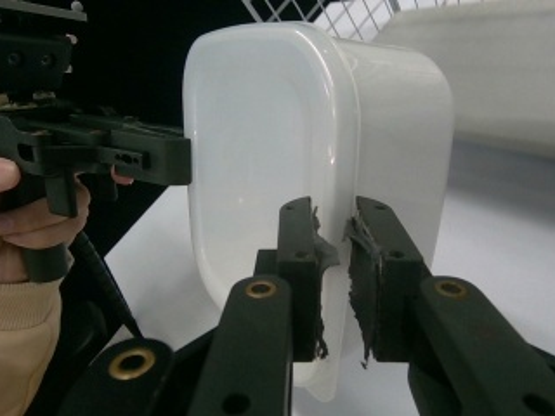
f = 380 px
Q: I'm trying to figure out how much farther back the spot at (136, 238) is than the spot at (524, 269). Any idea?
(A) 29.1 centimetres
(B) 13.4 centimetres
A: (A) 29.1 centimetres
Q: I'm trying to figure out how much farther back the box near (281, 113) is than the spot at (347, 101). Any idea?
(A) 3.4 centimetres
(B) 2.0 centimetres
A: (A) 3.4 centimetres
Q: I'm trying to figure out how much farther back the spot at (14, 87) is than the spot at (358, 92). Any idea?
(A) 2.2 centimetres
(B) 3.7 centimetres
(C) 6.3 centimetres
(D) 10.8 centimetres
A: (D) 10.8 centimetres
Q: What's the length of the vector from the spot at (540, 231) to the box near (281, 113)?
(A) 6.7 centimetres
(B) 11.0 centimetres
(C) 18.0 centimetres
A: (C) 18.0 centimetres
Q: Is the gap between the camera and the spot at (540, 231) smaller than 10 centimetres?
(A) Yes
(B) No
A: (B) No
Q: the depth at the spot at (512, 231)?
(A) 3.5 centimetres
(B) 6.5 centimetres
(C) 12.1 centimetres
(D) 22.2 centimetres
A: (D) 22.2 centimetres
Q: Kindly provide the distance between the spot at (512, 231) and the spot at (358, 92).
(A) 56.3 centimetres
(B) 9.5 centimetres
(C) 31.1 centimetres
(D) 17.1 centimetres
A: (D) 17.1 centimetres
